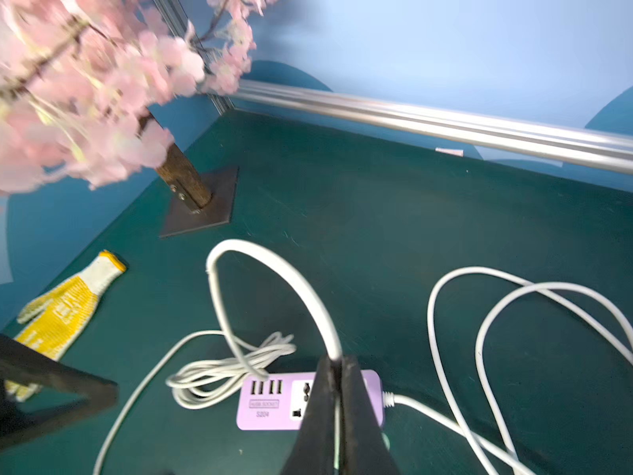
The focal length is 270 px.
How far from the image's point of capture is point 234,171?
1.908 feet

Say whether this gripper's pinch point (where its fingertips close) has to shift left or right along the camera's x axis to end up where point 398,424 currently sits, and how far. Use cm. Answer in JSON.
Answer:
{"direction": "right", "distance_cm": 8.3}

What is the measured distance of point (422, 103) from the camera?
42.7 cm

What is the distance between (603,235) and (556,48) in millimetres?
230

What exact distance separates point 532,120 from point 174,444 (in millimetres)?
607

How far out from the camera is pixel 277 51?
0.516 meters

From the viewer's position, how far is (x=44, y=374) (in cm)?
18.0

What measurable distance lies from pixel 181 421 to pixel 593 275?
53.3cm

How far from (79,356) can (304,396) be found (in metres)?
0.374

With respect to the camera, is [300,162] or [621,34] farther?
[300,162]

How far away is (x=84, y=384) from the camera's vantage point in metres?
0.185

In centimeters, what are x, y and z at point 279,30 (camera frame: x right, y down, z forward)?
(-6.7, -35.9, 47.9)

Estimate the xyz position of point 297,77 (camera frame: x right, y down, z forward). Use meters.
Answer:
(-0.038, -0.309, 0.537)

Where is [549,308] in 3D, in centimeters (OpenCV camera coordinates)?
(27.6, 7.8, 30.2)

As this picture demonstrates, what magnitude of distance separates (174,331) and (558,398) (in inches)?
19.07

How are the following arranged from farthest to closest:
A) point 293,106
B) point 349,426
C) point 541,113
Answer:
point 293,106 → point 541,113 → point 349,426

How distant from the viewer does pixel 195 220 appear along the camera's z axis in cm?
53.2

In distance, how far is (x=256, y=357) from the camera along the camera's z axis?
0.348m

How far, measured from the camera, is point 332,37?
43.5cm

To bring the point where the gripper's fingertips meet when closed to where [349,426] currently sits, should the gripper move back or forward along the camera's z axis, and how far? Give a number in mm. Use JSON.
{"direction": "back", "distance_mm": 29}

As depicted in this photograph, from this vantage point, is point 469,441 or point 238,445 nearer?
point 469,441

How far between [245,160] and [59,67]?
383 mm

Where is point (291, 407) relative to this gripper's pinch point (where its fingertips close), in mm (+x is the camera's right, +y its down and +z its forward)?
(-33, 129, 209)

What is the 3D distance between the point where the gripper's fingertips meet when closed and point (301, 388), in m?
0.244

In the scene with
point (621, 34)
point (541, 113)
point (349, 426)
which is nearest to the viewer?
point (349, 426)

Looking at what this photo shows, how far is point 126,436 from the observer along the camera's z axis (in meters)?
0.364

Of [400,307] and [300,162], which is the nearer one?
[400,307]
